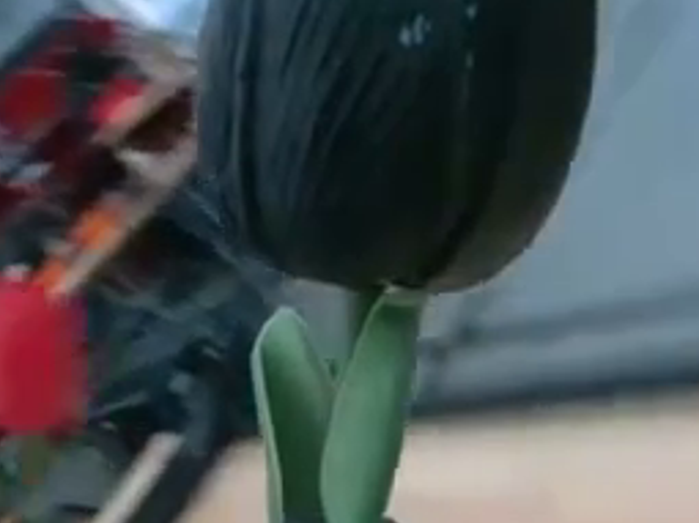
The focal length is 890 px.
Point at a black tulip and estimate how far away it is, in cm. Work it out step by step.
Location: (401, 26)
Edges: (201, 94), (587, 94)
Apparent span = 587 - 201 = 386 px
Real span: about 4.0 cm
Depth = focal length * real span / apparent span = 890 * 4.0 / 386 = 9.2 cm
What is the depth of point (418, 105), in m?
0.086
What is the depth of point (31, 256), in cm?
363.2
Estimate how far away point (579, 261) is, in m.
2.438
